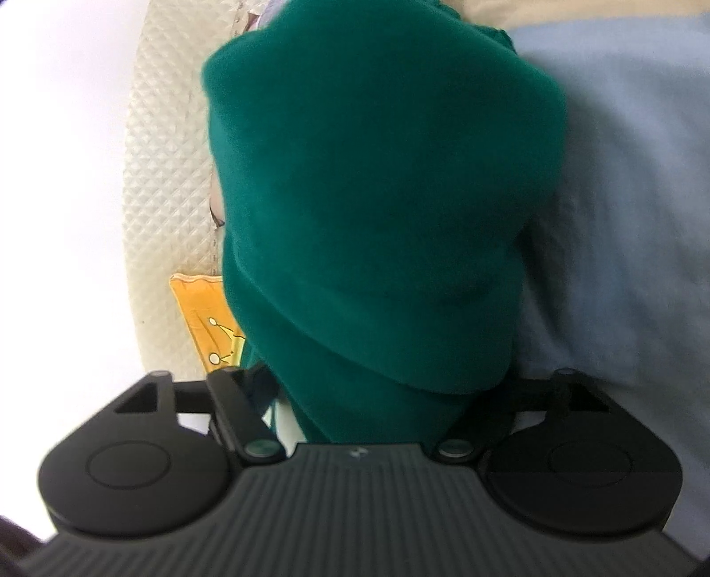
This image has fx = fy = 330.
Which lies at a shorter distance from the camera: the spot at pixel 250,429 or the spot at pixel 198,195?
[A] the spot at pixel 198,195 [B] the spot at pixel 250,429
[B] the spot at pixel 250,429
What's the 3D distance the spot at pixel 198,195 to the spot at pixel 106,276?
[A] 548 millimeters [B] 857 millimeters
[A] 548 millimeters
Between the spot at pixel 481,531 and the spot at pixel 147,72, which is further from where the shot was taken?
[A] the spot at pixel 481,531 [B] the spot at pixel 147,72
[B] the spot at pixel 147,72
